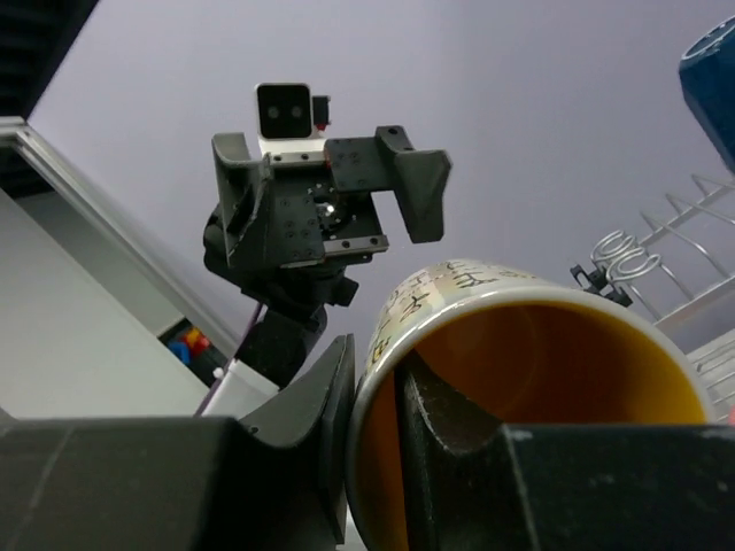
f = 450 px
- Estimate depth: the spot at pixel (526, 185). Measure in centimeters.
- 62.3 centimeters
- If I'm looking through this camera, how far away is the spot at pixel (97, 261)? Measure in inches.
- 122.9 inches
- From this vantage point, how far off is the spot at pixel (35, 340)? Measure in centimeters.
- 246.2 centimeters
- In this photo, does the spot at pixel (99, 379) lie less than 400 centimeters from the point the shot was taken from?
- yes
